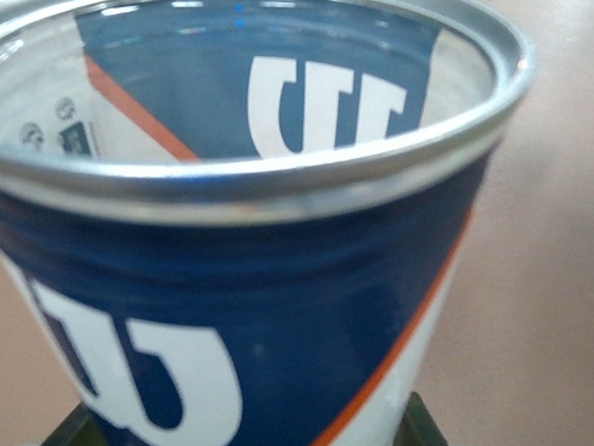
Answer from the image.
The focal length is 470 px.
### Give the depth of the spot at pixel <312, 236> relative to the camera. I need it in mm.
85 mm.

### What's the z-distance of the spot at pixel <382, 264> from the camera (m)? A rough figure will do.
0.10 m.

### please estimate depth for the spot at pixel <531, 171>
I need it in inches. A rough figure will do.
17 in.

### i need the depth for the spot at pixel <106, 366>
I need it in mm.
99 mm.

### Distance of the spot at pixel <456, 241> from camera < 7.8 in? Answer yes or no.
Yes.

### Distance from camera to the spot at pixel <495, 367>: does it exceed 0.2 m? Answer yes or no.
Yes.

